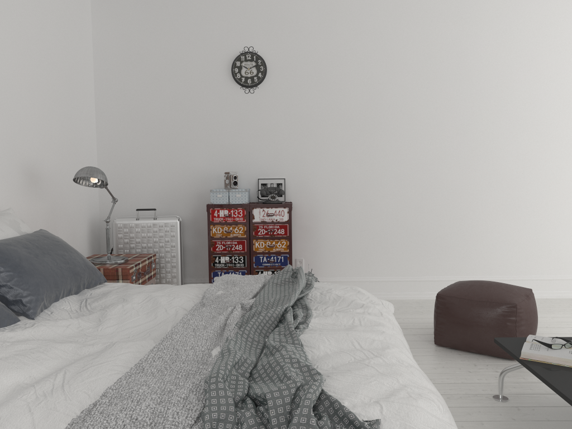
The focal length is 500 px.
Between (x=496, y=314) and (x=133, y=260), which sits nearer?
(x=496, y=314)

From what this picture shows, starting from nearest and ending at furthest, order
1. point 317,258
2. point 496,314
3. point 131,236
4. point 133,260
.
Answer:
point 496,314, point 133,260, point 131,236, point 317,258

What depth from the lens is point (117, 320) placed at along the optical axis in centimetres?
221

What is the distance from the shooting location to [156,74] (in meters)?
4.58

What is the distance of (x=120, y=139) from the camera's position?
4.63m

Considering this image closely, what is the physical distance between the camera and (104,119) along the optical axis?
462cm

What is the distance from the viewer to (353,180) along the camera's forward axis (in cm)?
462

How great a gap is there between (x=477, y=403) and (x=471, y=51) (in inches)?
127

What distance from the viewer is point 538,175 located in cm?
458

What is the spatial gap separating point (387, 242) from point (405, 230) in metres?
0.20

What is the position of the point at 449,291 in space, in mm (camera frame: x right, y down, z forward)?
(1098, 520, 3330)

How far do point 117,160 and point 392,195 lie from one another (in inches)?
102

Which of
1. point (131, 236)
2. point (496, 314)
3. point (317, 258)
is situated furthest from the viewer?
point (317, 258)

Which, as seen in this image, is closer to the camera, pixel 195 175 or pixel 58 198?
pixel 58 198

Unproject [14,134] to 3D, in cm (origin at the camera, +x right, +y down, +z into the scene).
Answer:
(-180, -53, 328)

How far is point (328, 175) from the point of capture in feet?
15.1

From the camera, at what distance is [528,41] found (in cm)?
450

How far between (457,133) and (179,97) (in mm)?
2587

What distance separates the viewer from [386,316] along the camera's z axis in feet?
7.90

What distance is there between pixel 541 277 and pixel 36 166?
14.5 feet

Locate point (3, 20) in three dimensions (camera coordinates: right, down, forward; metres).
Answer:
(-1.81, -1.24, 3.18)

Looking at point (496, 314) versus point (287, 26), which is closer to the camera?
point (496, 314)

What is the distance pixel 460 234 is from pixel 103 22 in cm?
384
